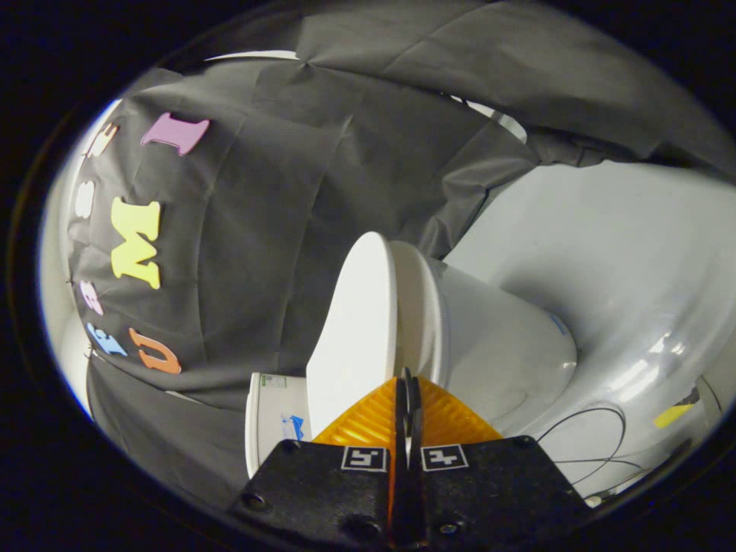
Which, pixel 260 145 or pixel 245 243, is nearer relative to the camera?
pixel 260 145

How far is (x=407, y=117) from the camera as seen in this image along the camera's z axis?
23.37 inches

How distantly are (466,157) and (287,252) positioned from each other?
2.419ft

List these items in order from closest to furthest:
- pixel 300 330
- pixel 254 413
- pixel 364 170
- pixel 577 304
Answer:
pixel 577 304 < pixel 254 413 < pixel 364 170 < pixel 300 330

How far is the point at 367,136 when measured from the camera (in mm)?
665

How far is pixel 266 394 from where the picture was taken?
499 mm

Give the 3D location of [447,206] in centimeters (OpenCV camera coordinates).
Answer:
(29.0, -30.2, 86.1)

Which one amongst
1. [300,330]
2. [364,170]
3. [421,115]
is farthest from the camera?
[300,330]

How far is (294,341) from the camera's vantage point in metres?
1.08

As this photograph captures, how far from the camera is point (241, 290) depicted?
0.90 meters

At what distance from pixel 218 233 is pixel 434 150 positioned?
81.6cm

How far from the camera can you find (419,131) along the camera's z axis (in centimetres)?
63.5

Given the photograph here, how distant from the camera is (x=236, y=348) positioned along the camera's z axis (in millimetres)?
1024

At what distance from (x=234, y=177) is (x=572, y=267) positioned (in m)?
1.01

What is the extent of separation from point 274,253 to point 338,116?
22.82 inches

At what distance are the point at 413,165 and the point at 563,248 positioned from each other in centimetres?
56.4

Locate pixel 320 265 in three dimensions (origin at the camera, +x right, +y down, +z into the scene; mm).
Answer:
(-181, -45, 933)

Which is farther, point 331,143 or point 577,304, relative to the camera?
point 331,143

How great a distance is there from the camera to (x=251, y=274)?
0.88 m

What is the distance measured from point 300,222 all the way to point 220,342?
0.76m

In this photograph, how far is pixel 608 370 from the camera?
0.23 meters

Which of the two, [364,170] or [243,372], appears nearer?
[364,170]

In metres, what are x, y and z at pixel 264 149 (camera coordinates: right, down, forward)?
(-0.362, -0.472, 0.659)
